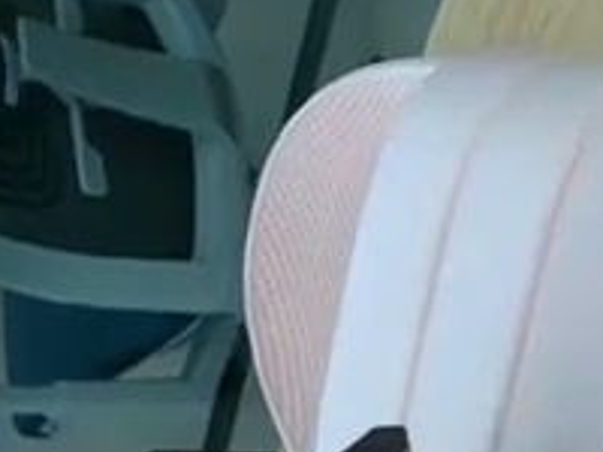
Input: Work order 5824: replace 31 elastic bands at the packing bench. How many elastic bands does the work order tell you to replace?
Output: 31 elastic bands
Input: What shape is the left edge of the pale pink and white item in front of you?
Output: Its left edge is a smooth, rounded curve.
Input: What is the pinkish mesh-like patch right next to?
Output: A wide white band
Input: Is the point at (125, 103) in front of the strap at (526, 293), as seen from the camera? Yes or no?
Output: no
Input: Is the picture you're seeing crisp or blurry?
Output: It's rather blurry, with soft edges and little fine detail.
